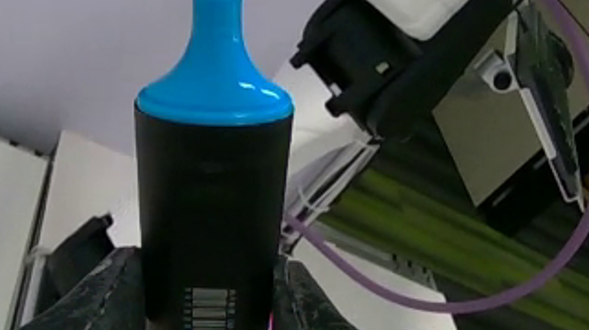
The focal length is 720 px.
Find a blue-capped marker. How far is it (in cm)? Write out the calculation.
Pixel: (213, 120)
Endpoints: (140, 181), (283, 181)
Apparent size = 283 - 140 = 143 px
True size ≈ 2.6 cm
Distance = focal length · true size / apparent size = 720 · 2.6 / 143 = 13.1 cm
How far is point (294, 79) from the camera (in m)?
0.50
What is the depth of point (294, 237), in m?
0.90
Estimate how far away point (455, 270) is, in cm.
292.2
